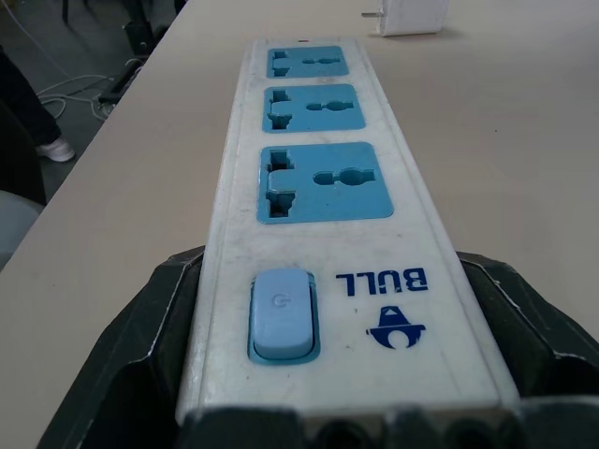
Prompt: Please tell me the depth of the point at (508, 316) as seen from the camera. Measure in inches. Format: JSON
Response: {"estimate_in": 2.6}

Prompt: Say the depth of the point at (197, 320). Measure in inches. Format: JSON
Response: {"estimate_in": 2.6}

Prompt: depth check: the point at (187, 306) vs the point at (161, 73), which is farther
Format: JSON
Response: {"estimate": "point at (161, 73)"}

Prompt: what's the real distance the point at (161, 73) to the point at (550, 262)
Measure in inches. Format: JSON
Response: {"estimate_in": 8.9}

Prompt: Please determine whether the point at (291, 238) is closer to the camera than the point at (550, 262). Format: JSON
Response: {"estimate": true}

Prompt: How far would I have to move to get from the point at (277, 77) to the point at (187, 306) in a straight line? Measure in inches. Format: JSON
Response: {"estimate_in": 3.8}

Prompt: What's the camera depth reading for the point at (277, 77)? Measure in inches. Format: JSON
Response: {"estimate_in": 5.4}

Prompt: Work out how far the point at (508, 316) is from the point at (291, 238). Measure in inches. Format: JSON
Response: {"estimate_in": 1.7}

